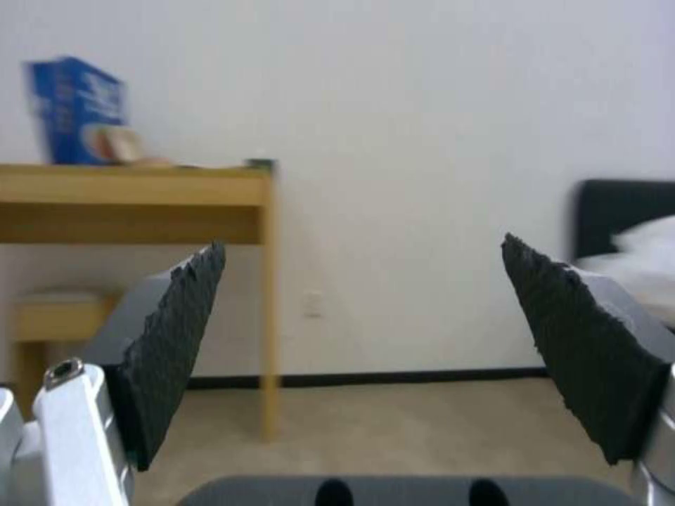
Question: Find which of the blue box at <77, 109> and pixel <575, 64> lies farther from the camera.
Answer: Pixel <575, 64> is deeper.

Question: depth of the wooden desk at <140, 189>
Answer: Around 4.2 feet.

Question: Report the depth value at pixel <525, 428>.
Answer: 4.7 feet from the camera.

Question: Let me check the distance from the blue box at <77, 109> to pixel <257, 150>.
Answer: Roughly 2.4 feet.

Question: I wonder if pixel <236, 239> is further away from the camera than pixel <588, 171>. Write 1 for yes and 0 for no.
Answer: 0

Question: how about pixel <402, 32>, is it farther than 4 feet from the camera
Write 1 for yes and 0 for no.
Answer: 1

